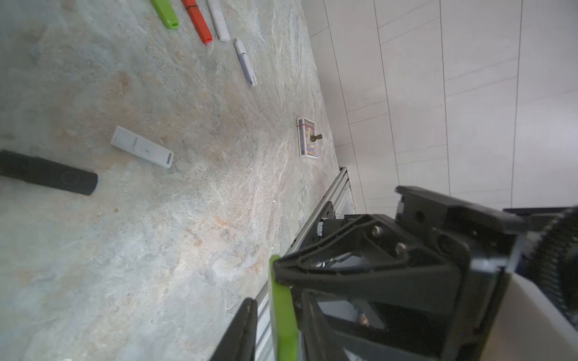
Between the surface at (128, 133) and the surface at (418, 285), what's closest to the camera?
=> The surface at (418, 285)
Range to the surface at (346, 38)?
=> Approximately 58.4 centimeters
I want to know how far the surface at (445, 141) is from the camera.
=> Approximately 59.5 centimeters
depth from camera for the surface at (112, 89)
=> Approximately 19.0 centimeters
